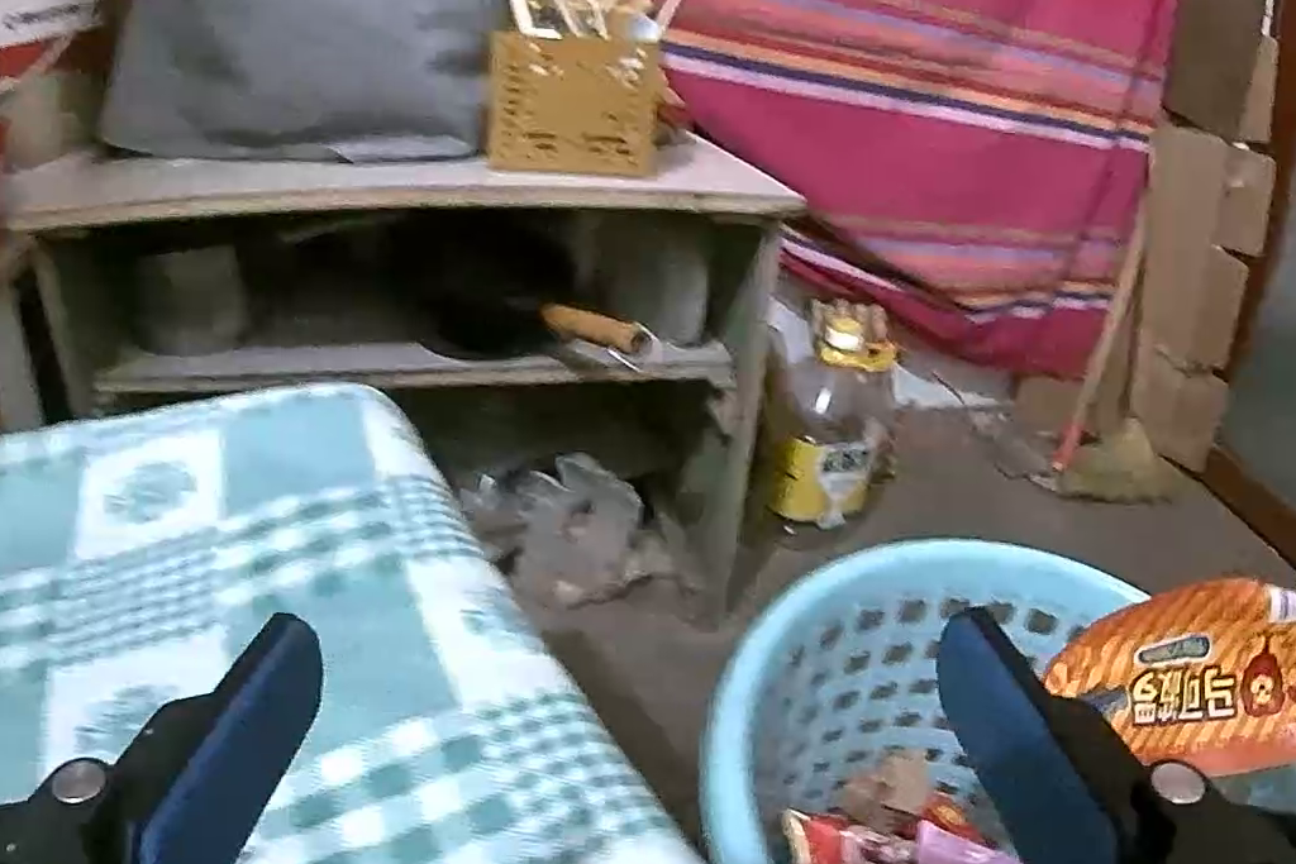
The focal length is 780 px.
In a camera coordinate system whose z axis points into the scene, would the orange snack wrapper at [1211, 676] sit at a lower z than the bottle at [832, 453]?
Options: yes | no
yes
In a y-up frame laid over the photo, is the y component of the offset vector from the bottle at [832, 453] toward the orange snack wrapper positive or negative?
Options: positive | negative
negative
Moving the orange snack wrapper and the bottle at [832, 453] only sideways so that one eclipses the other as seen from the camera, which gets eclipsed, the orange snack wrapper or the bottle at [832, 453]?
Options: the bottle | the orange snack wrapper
the bottle
